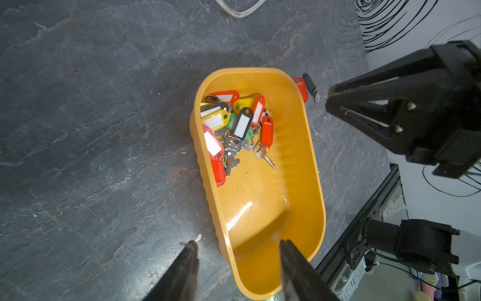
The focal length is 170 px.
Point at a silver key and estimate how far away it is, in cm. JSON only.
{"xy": [259, 149], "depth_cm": 27.1}
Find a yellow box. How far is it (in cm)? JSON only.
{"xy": [266, 207], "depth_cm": 27.4}
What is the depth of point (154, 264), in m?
0.190
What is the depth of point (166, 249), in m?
0.198
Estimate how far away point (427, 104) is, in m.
0.126
